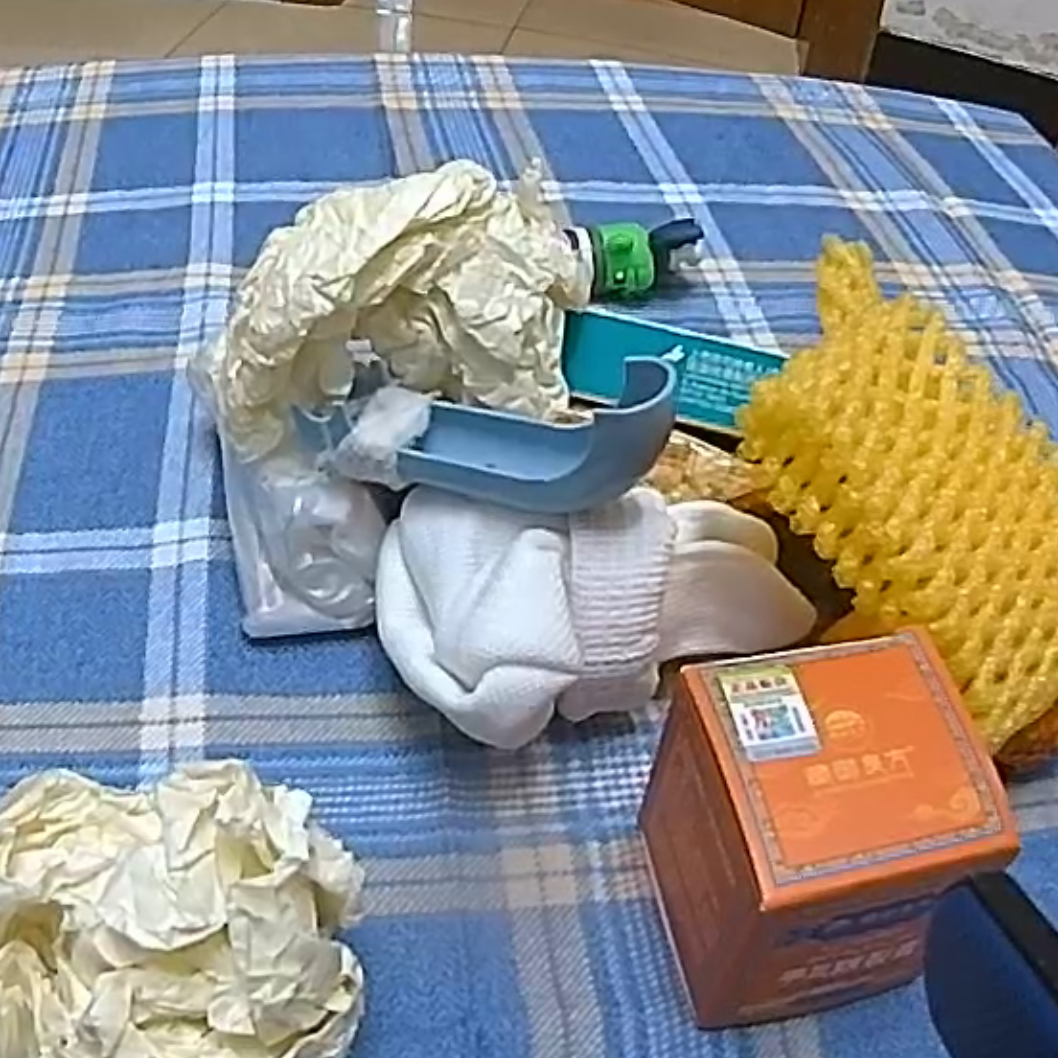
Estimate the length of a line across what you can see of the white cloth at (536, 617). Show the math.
Physical size ≈ 8.5 cm
Edge pixels: (378, 619), (815, 616)
Size in pixels = √((815 - 378)² + (619 - 616)²) = 437 px
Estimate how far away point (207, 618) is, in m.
0.243
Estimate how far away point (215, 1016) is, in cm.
15.0
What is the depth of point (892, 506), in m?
0.187
